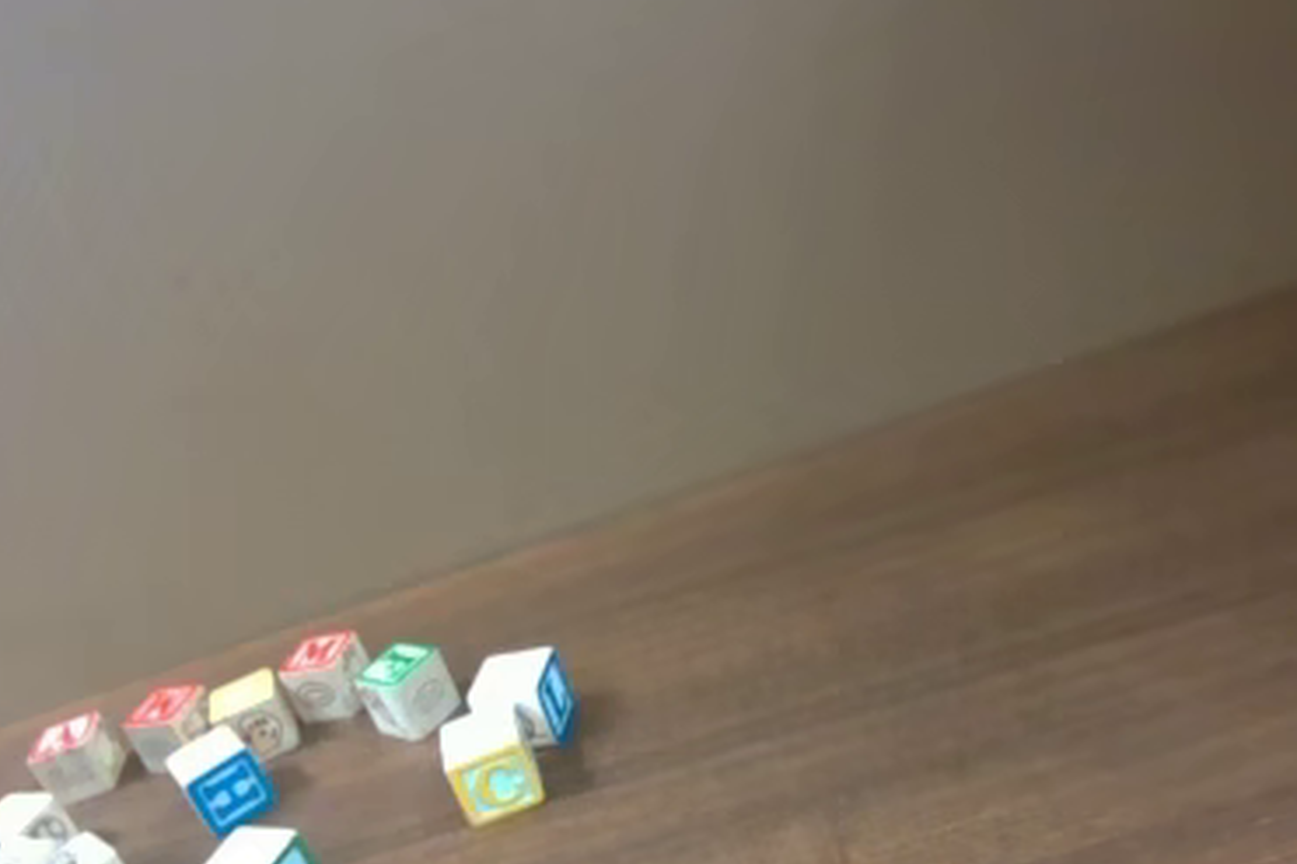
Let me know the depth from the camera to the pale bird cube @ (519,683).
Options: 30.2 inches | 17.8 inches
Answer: 17.8 inches
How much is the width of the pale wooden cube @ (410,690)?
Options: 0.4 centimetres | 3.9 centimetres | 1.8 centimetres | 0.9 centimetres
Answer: 3.9 centimetres
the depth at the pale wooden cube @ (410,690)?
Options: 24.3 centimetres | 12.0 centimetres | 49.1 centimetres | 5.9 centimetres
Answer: 49.1 centimetres
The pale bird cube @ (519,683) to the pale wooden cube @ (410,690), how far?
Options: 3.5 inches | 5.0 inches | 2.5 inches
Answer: 2.5 inches
